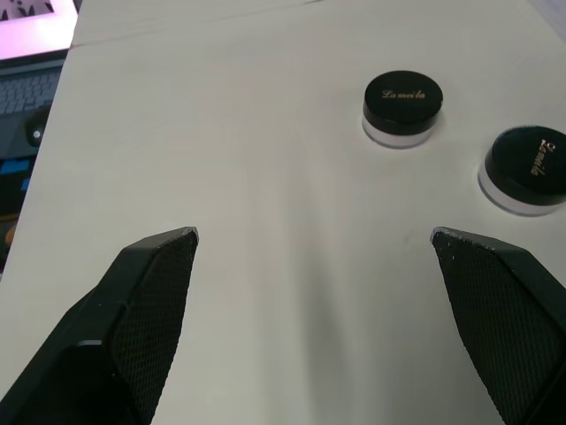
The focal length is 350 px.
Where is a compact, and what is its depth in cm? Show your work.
Pixel: (401, 99)
Edges: (398, 148), (406, 71)
Span in pixels = √((406 − 398)² + (148 − 71)²) = 77 px
True span ≈ 5.5 cm
Distance from the camera = focal length × true span / span in pixels = 350 × 5.5 / 77 = 25.0 cm
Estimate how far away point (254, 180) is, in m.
0.244
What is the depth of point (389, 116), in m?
0.227
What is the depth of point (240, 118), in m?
0.279
